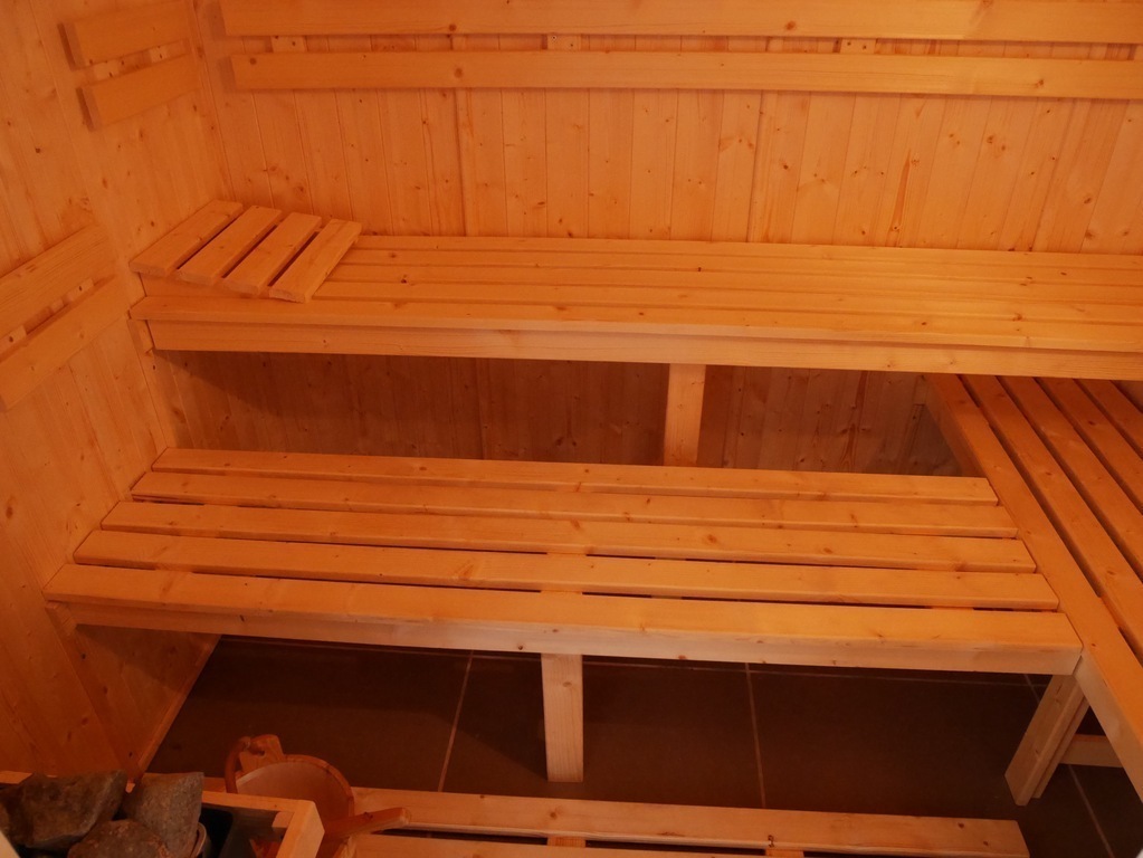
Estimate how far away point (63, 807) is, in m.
0.716
